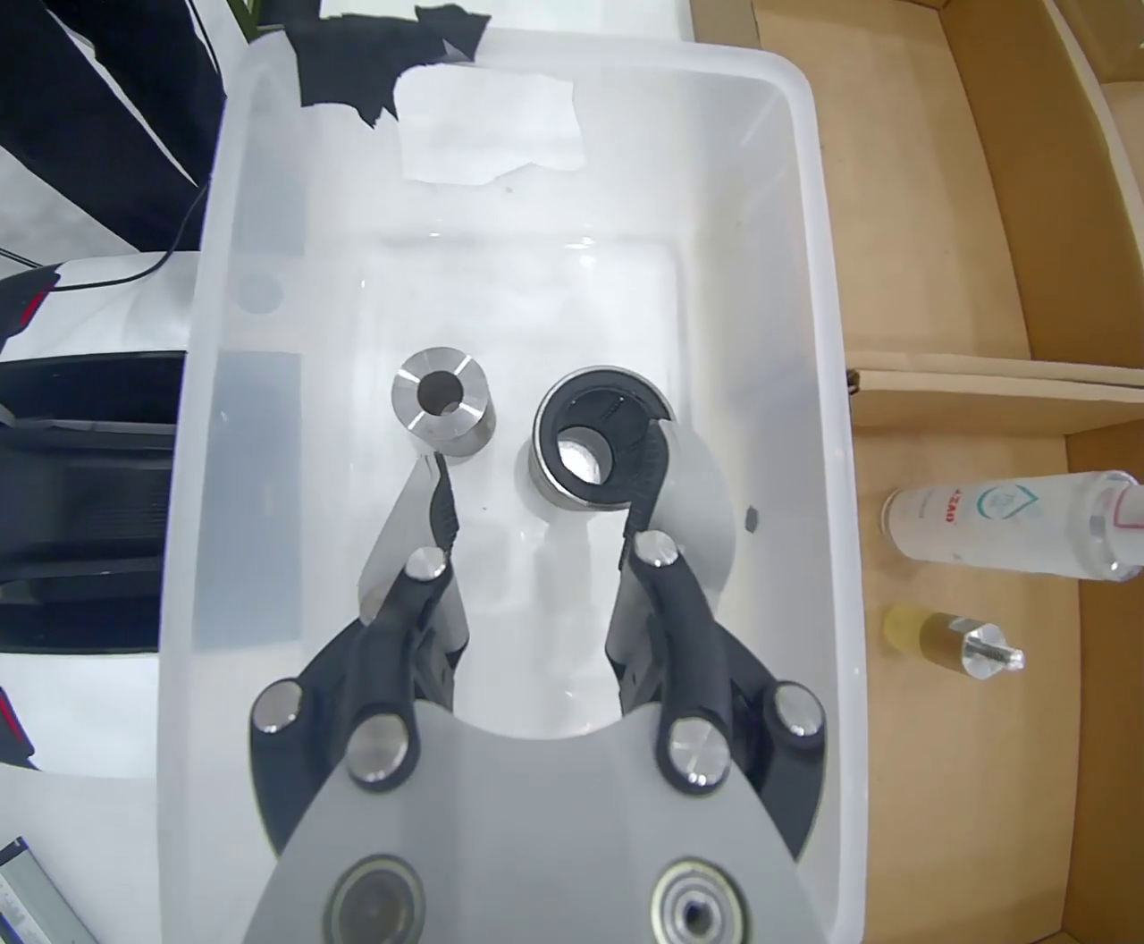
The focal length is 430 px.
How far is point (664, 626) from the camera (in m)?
0.075
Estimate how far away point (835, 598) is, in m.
0.120
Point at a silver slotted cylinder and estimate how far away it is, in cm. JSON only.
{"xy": [439, 394], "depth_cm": 17.3}
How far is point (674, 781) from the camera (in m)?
0.054
